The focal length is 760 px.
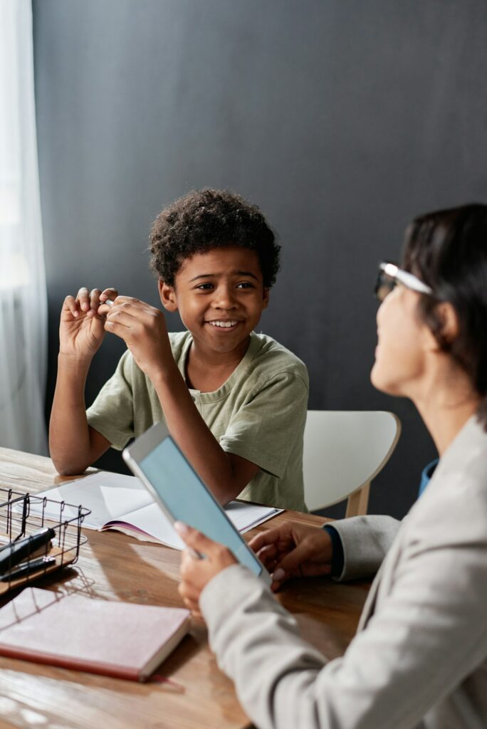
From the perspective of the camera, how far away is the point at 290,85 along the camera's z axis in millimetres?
2598

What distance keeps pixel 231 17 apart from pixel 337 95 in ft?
1.63

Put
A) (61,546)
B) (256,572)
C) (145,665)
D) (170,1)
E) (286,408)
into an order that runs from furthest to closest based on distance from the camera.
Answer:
(170,1) > (286,408) > (61,546) > (256,572) > (145,665)

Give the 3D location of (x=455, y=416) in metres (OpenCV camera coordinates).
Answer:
(0.20, 0.05, 0.74)

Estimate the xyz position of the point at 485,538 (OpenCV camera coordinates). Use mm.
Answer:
(195, 140, 615)

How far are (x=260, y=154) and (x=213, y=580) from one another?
215cm

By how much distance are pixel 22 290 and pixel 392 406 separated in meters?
1.46

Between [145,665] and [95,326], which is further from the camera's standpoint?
[95,326]

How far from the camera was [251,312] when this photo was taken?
63.8 inches

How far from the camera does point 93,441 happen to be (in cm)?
163

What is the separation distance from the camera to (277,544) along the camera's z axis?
3.51 feet

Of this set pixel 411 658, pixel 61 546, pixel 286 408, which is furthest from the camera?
pixel 286 408

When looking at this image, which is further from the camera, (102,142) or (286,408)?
(102,142)

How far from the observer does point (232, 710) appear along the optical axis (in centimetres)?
75

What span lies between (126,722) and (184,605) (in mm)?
256

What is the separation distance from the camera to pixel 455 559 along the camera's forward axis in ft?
2.02

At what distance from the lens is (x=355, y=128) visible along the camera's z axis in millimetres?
2516

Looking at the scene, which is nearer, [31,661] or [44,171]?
[31,661]

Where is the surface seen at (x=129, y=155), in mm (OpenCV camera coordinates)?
(-434, -794, 2904)

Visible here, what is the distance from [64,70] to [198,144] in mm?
645

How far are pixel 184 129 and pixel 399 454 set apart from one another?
140cm

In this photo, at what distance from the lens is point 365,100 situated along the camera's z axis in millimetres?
2490

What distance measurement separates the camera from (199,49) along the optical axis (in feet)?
8.96
